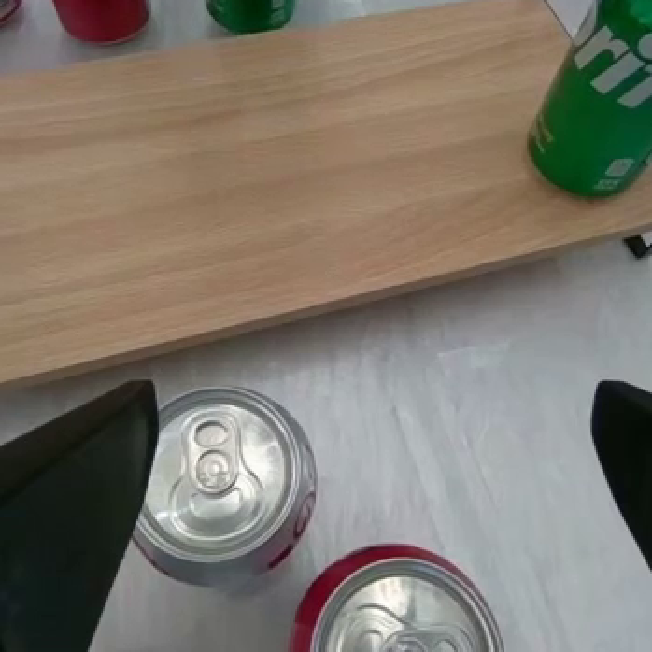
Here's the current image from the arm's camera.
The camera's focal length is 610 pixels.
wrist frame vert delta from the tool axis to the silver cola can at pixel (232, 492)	6 centimeters down
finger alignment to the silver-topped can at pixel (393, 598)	1 centimeter right, 9 centimeters down
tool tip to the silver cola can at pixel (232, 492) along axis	6 centimeters
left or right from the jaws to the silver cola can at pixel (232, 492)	left
